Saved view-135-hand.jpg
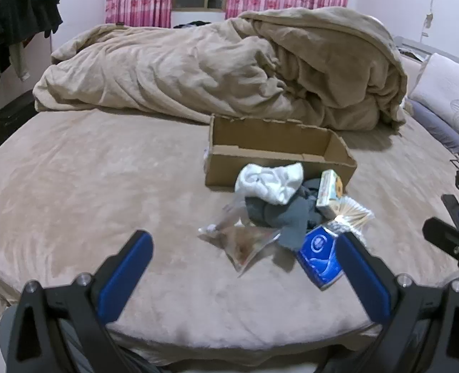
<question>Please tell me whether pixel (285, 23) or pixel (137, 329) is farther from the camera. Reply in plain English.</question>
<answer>From the camera's viewpoint, the farther of pixel (285, 23) and pixel (137, 329) is pixel (285, 23).</answer>
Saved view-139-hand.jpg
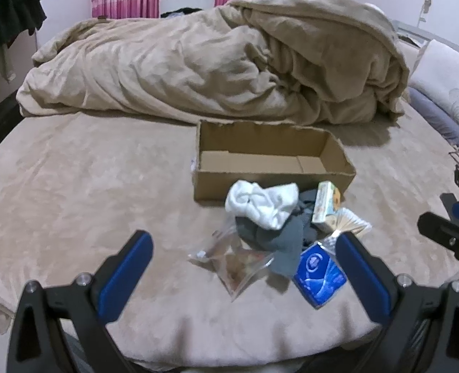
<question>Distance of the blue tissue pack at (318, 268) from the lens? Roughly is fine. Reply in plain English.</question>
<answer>Measured from the camera, the blue tissue pack at (318, 268) is 26 centimeters away.</answer>
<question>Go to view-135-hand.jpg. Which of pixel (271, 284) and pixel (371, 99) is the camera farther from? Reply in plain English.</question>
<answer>Of pixel (271, 284) and pixel (371, 99), the more distant from the viewpoint is pixel (371, 99).</answer>
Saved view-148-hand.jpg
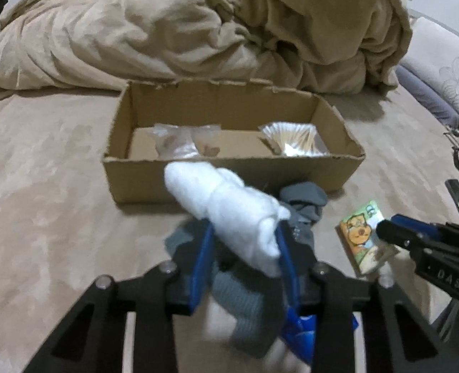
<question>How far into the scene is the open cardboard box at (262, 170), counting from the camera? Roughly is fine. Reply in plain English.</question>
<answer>Looking through the camera, the open cardboard box at (262, 170) is about 18 centimeters away.</answer>
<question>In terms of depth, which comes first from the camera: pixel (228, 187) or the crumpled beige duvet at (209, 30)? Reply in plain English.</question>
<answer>Of pixel (228, 187) and the crumpled beige duvet at (209, 30), the one in front from the camera's view is pixel (228, 187).</answer>
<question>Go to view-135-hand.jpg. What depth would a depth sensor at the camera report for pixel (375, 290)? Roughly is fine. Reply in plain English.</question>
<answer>Relative to the camera, pixel (375, 290) sits at a depth of 7 centimeters.</answer>
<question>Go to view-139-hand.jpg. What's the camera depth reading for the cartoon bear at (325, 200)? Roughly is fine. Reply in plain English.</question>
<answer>From where the picture was taken, the cartoon bear at (325, 200) is about 28 centimeters away.</answer>
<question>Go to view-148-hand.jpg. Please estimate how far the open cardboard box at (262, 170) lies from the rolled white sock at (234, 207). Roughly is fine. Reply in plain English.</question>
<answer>The direct distance between the open cardboard box at (262, 170) and the rolled white sock at (234, 207) works out to 7 centimeters.</answer>
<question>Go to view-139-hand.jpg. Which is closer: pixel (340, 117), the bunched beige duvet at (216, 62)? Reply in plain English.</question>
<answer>Weighing pixel (340, 117) against the bunched beige duvet at (216, 62) for camera distance, the nearer is the bunched beige duvet at (216, 62).</answer>
